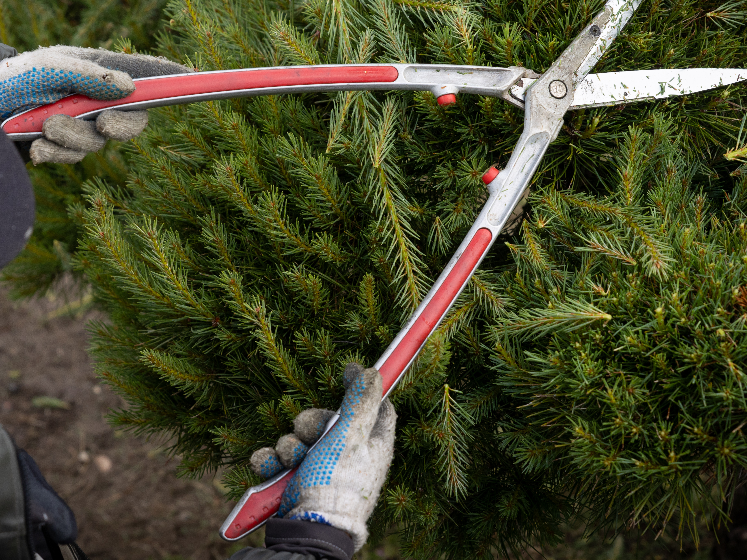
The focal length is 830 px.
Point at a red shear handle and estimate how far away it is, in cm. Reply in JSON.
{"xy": [202, 90], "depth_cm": 60.4}
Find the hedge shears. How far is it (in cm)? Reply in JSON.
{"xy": [447, 87], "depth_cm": 58.7}
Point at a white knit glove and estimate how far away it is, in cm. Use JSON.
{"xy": [65, 80], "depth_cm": 62.4}
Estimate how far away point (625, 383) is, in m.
0.514
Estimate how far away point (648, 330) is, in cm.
52.4
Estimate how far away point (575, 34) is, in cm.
61.5
